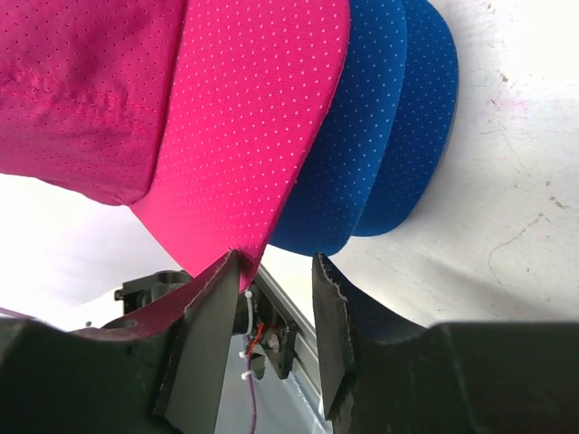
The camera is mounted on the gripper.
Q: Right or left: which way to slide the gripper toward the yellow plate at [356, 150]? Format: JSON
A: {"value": null}
